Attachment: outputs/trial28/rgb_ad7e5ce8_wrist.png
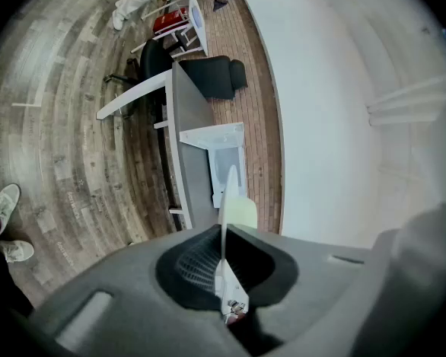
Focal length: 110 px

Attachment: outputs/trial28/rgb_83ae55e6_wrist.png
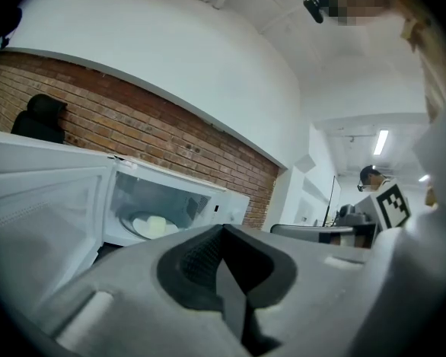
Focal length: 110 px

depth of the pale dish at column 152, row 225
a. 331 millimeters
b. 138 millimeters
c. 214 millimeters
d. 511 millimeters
a

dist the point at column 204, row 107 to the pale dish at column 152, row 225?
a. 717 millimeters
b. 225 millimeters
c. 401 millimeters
a

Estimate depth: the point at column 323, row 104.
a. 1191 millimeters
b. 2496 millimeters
a

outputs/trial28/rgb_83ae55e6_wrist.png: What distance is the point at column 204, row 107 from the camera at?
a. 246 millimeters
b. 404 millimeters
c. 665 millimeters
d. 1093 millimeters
c

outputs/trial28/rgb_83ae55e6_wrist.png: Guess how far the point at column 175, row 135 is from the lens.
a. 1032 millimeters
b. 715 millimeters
b

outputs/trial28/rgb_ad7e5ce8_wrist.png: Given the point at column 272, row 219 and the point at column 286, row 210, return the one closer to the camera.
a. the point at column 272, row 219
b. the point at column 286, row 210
b

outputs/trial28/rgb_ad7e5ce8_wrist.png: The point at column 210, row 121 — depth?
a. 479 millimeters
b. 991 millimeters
b

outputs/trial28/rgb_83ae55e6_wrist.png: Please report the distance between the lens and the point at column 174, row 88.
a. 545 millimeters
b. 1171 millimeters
a

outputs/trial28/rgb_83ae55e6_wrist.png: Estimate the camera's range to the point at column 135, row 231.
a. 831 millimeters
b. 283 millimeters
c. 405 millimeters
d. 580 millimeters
b

